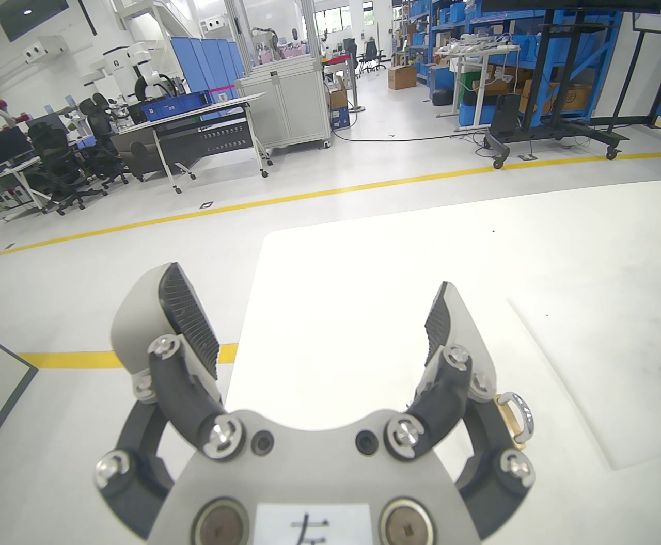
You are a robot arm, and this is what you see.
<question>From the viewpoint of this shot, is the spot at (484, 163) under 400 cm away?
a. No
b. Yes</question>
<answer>b.</answer>
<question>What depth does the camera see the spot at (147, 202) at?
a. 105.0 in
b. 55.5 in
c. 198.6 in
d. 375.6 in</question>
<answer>a.</answer>
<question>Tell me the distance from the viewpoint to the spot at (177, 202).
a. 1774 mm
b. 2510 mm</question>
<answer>b.</answer>
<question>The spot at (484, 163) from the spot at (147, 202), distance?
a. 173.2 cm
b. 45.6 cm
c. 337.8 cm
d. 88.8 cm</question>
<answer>c.</answer>
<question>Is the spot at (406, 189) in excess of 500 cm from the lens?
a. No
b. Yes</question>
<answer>a.</answer>
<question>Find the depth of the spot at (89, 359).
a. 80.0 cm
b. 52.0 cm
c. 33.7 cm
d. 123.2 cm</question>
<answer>d.</answer>
